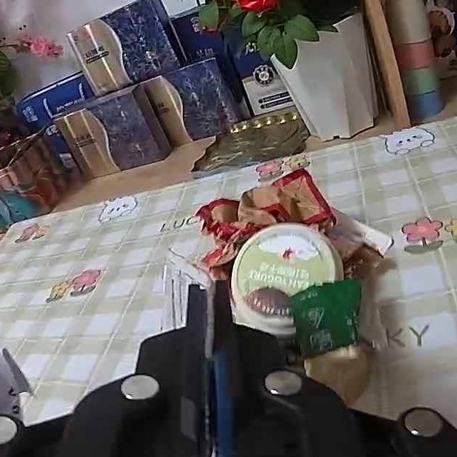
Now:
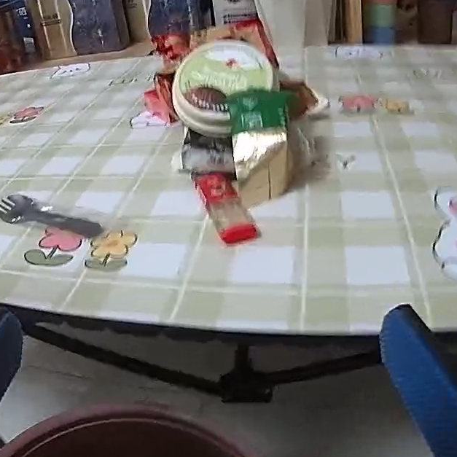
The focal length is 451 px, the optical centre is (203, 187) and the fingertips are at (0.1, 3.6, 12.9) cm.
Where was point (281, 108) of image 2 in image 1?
[349, 317]
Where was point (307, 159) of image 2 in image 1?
[380, 350]
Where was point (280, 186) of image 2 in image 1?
[356, 390]
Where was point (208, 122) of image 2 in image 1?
[274, 327]
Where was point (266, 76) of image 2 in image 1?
[327, 265]
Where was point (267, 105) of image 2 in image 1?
[335, 316]
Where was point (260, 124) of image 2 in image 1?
[330, 344]
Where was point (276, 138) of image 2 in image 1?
[348, 354]
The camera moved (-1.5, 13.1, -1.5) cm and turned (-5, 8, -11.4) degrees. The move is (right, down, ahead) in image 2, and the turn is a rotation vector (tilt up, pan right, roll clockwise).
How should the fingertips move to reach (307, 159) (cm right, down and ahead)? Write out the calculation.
In image 1: (380, 350)
Lens distortion: too large to triangulate
Depth ≈ 32.8 cm
Right of the camera = (x - centre x) × depth / focal length = (307 - 203) × 32.8 / 451 = 7.6 cm
Down from the camera = (y - centre y) × depth / focal length = (159 - 187) × 32.8 / 451 = -2.0 cm
From the fingertips = (right, down, depth) - fingertips = (7.6, -2.0, 32.8) - (0.1, 3.6, 12.9) = (7.5, -5.6, 19.9) cm
Between the fingers? no
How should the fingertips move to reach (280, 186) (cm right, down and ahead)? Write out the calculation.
In image 1: (356, 390)
Lens distortion: too large to triangulate
Depth ≈ 30.9 cm
Right of the camera = (x - centre x) × depth / focal length = (280 - 203) × 30.9 / 451 = 5.3 cm
Down from the camera = (y - centre y) × depth / focal length = (186 - 187) × 30.9 / 451 = -0.1 cm
From the fingertips = (right, down, depth) - fingertips = (5.3, -0.1, 30.9) - (0.1, 3.6, 12.9) = (5.2, -3.7, 18.0) cm
Between the fingers? no
